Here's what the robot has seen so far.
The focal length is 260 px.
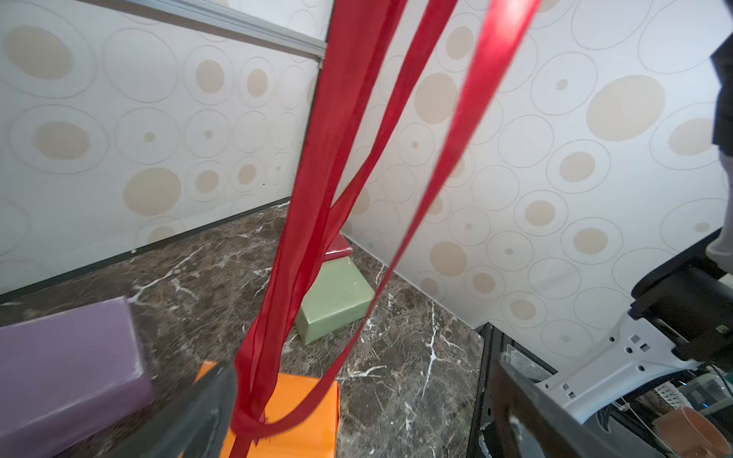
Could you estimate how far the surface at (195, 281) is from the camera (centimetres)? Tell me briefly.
The depth of the surface at (195, 281) is 52.2 centimeters.
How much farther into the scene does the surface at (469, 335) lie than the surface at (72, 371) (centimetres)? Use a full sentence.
Depth-wise, the surface at (469, 335) exceeds the surface at (72, 371) by 37.4 centimeters.
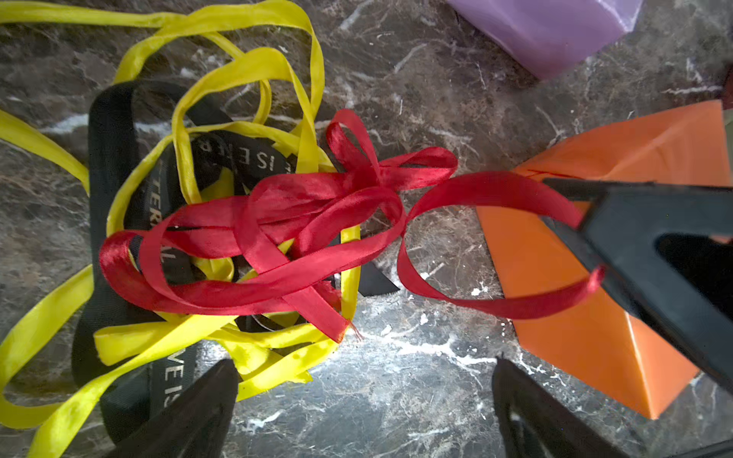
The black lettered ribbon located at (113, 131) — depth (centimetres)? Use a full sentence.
Relative to the camera, the black lettered ribbon located at (113, 131) sits at a depth of 15.5 centimeters.
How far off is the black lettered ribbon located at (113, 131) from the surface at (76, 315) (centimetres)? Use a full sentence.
In the real scene, the surface at (76, 315) and the black lettered ribbon located at (113, 131) are separated by 11.5 centimeters, point to point.
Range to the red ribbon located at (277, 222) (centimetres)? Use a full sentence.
Measured from the camera, the red ribbon located at (277, 222) is 17.8 centimeters away.
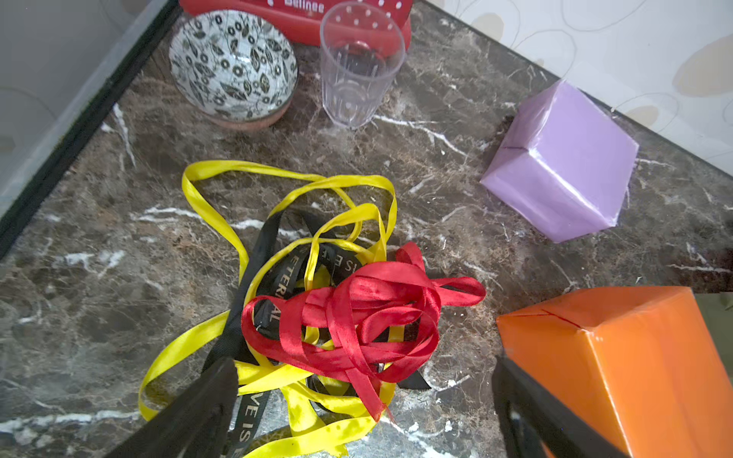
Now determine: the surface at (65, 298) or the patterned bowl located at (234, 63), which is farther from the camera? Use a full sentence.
Looking at the surface at (65, 298) and the patterned bowl located at (234, 63), the one further back is the patterned bowl located at (234, 63).
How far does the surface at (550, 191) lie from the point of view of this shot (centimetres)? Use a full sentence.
The camera is separated from the surface at (550, 191) by 29.5 centimeters.
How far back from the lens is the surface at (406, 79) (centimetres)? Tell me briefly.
The scene depth at the surface at (406, 79) is 36.1 centimeters.
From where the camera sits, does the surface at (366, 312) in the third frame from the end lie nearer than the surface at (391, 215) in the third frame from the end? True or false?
true
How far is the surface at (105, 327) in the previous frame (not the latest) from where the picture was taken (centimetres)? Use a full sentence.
The surface at (105, 327) in the previous frame (not the latest) appears at a camera distance of 14.6 centimeters.
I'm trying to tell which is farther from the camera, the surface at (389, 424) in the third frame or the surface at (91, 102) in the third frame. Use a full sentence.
Given the surface at (389, 424) in the third frame and the surface at (91, 102) in the third frame, the farther one from the lens is the surface at (91, 102) in the third frame.
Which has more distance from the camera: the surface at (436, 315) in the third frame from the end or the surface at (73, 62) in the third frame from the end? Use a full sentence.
Depth comparison of the surface at (73, 62) in the third frame from the end and the surface at (436, 315) in the third frame from the end: the farther is the surface at (436, 315) in the third frame from the end.
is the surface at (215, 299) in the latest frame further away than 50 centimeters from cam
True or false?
false
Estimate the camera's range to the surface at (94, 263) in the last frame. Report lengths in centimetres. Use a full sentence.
The camera is separated from the surface at (94, 263) in the last frame by 23.4 centimeters.
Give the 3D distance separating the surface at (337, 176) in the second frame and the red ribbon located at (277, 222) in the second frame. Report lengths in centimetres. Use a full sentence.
From the surface at (337, 176) in the second frame to the red ribbon located at (277, 222) in the second frame it is 5.3 centimeters.
